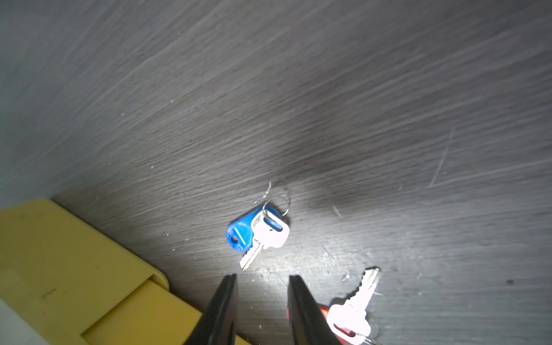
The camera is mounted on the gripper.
[request] The point at (x=195, y=191) — depth? No need to be exact.
[reply] 0.15 m
[request] Which is farther out, the point at (x=317, y=155) or the point at (x=149, y=138)?
[reply] the point at (x=149, y=138)
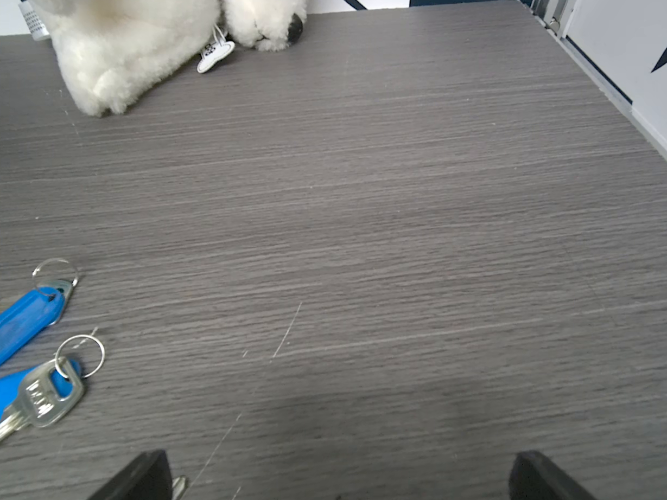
[request] The point at (x=222, y=341) — depth? No need to be exact.
[reply] 0.17 m
[request] Which is farther out, the point at (x=640, y=305) or the point at (x=544, y=56)?
[reply] the point at (x=544, y=56)
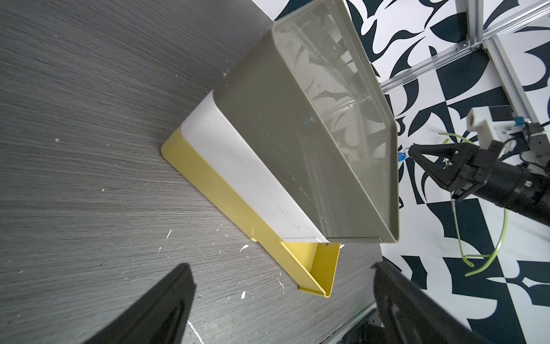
[request] The point at (x=55, y=158) — depth? No need to be exact.
[reply] 0.18 m
[request] Which is farther out, the point at (x=308, y=236) or the point at (x=150, y=19)?
[reply] the point at (x=150, y=19)
